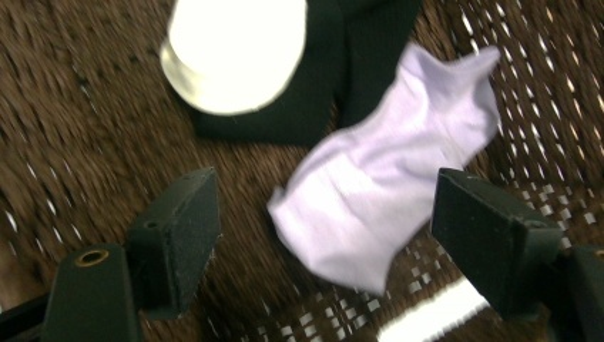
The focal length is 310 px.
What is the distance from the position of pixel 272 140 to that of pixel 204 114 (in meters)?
0.043

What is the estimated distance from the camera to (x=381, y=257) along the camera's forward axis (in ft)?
0.647

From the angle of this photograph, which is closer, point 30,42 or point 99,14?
point 30,42

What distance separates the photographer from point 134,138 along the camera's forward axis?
0.615ft

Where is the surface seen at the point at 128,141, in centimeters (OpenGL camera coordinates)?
(-10.5, 1.8, -18.7)

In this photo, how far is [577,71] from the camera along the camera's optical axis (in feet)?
0.570

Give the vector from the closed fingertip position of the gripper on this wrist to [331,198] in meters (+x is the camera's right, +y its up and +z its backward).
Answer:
(0.010, -0.011, -0.081)

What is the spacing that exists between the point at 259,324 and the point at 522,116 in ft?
0.751

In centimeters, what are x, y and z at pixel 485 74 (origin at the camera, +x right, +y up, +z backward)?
(12.7, 6.6, -21.2)

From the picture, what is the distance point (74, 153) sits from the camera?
161 mm

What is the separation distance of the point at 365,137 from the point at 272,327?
140 millimetres

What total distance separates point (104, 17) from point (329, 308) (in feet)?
0.725

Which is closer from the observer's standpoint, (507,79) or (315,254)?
(315,254)

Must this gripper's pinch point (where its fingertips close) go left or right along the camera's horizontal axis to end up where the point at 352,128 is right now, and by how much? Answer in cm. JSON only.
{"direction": "right", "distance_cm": 2.5}

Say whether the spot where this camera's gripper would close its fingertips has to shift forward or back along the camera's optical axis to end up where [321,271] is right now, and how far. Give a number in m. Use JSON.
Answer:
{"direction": "forward", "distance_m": 0.068}

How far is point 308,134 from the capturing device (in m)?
0.197

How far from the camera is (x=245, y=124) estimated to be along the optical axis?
7.15 inches

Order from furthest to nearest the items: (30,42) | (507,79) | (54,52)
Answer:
(507,79) > (54,52) > (30,42)

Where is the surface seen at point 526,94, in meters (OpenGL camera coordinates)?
(0.148, 0.050, -0.203)

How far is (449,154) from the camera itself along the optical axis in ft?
0.711

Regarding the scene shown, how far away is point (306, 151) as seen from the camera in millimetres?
209

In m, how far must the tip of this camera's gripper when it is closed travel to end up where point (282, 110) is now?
0.088

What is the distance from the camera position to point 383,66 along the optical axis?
203 millimetres

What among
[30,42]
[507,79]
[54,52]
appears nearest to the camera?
[30,42]

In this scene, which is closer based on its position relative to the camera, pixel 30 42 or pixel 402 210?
pixel 30 42

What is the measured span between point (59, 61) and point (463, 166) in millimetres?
267

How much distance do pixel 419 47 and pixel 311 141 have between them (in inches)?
3.91
